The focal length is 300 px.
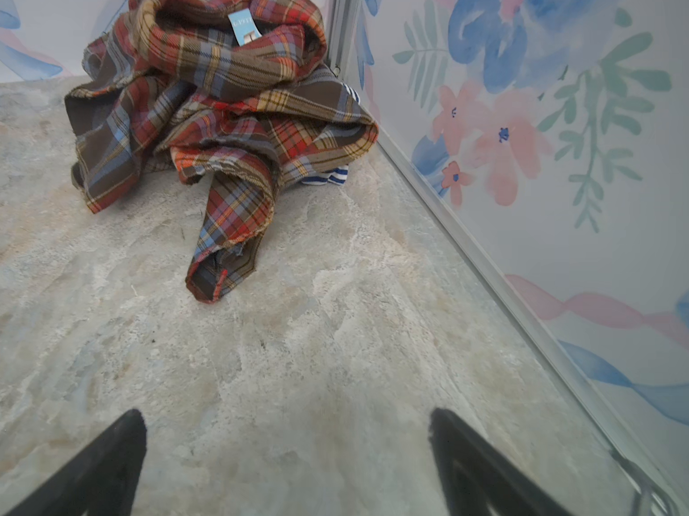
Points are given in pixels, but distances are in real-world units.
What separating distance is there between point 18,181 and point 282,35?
0.283 m

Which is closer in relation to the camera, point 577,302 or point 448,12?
point 577,302

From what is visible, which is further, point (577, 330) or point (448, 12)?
point (448, 12)

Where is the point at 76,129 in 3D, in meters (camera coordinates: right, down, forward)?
(-0.263, -0.119, 0.253)

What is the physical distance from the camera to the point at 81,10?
0.330 m

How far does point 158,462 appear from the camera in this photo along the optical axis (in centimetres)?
16.0

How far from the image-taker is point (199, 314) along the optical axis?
0.212 metres

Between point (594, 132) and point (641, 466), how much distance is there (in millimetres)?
212

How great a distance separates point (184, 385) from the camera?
0.608 feet

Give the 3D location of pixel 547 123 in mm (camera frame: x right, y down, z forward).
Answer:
(163, -105, 280)

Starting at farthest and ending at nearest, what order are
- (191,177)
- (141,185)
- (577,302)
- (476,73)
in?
1. (476,73)
2. (577,302)
3. (141,185)
4. (191,177)

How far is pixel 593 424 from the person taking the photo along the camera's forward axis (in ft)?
0.779

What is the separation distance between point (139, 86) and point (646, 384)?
450 millimetres

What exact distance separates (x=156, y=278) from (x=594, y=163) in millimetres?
347

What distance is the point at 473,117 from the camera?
1.098 feet

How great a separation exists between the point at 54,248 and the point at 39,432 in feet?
0.451

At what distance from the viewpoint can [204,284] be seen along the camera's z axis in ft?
0.693

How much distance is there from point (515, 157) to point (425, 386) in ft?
0.712

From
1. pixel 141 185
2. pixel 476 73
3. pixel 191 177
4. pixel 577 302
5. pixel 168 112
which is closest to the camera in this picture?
pixel 191 177

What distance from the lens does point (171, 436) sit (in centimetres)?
16.8

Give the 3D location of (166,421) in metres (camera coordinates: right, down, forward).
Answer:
(-0.111, 0.096, 0.172)

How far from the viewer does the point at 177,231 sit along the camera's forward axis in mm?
248
